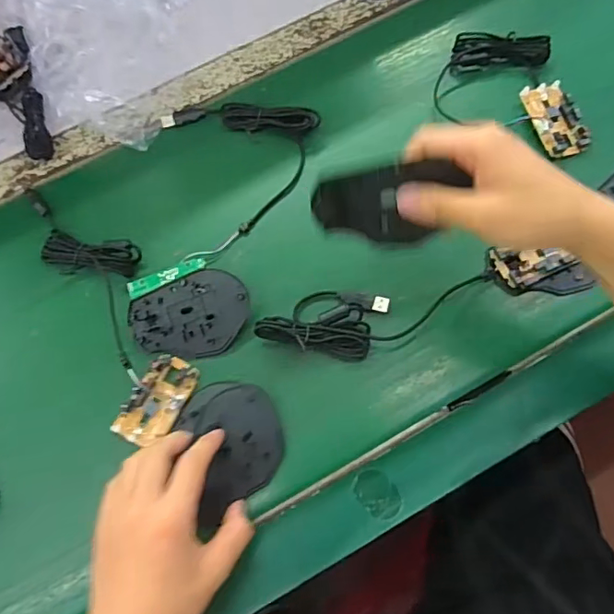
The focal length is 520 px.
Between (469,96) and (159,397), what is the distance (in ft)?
1.420

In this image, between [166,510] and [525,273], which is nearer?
[166,510]

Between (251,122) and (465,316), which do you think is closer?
(465,316)

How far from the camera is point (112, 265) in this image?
48.9 centimetres

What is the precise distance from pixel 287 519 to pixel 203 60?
49.9cm

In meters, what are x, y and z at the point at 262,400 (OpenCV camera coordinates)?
(-0.039, 0.081, 0.454)

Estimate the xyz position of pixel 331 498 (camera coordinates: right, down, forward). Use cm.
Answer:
(1.9, 15.4, 42.3)

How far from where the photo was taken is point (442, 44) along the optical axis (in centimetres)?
57.8

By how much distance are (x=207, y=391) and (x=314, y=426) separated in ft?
0.393

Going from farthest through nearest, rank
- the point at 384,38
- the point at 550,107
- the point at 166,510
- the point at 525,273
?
the point at 384,38 > the point at 550,107 > the point at 525,273 > the point at 166,510

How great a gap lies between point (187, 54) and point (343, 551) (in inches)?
21.42

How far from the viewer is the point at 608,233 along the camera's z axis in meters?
0.319

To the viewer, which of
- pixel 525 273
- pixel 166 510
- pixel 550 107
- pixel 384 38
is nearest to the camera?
pixel 166 510

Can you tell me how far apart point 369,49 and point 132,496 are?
20.43 inches

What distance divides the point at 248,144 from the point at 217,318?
200mm

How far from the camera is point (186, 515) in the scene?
374mm

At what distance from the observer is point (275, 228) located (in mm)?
516

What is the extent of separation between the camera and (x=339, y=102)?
0.562 meters

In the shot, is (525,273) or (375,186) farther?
(525,273)

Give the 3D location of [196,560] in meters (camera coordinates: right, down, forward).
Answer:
(-0.078, 0.178, 0.370)

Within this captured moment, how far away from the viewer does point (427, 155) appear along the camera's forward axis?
1.152 ft

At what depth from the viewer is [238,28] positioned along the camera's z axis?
0.615m

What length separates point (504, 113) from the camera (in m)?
0.533
